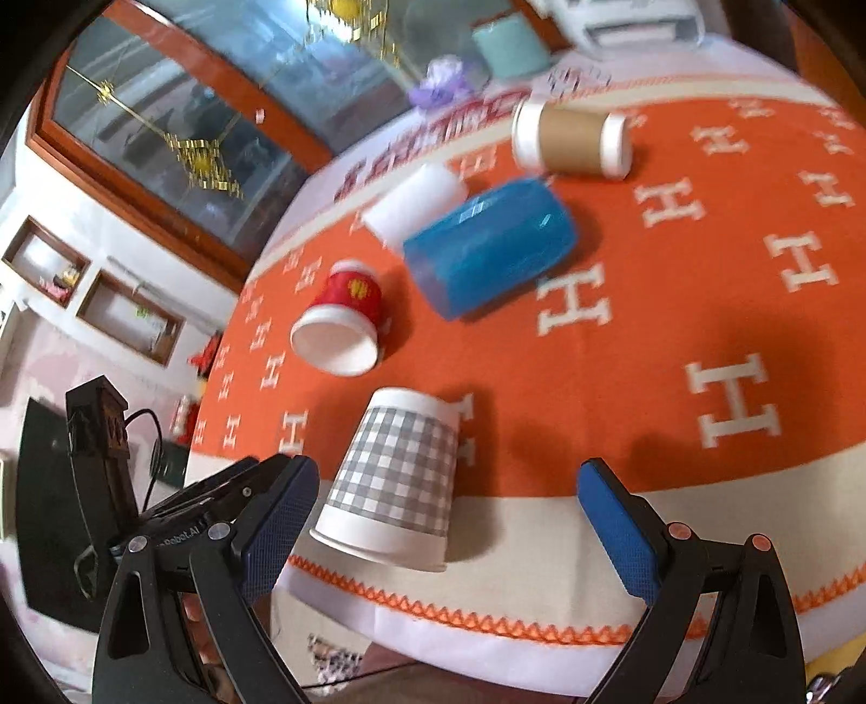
Q1. After turning this image 90 degrees to the left, is the orange H-patterned cloth at (x=693, y=350) in the bottom or top half?
A1. top

Q2. A laser rangefinder at the camera fires one pulse that strikes both the grey checked paper cup at (x=386, y=512) and the red cup at (x=335, y=333). Does the reflection off the grey checked paper cup at (x=386, y=512) come back later?
A2. no

